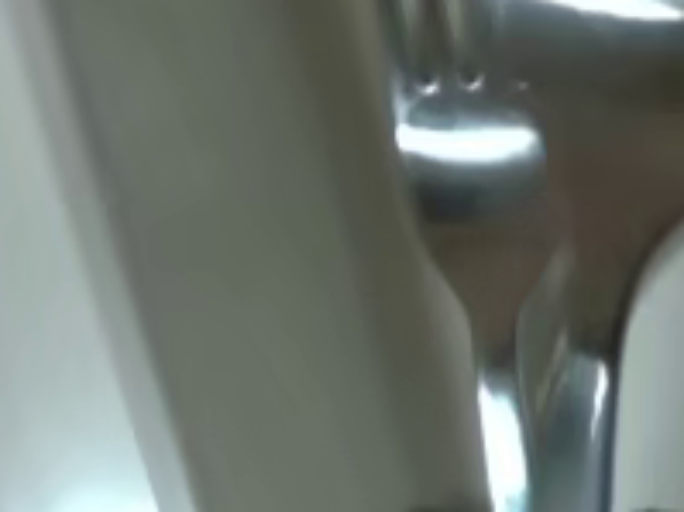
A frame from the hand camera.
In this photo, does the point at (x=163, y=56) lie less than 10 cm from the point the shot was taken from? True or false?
false
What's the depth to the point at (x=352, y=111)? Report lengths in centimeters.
17.7 cm
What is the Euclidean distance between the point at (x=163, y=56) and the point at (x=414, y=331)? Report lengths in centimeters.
5.9 cm
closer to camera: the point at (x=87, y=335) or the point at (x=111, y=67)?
the point at (x=111, y=67)
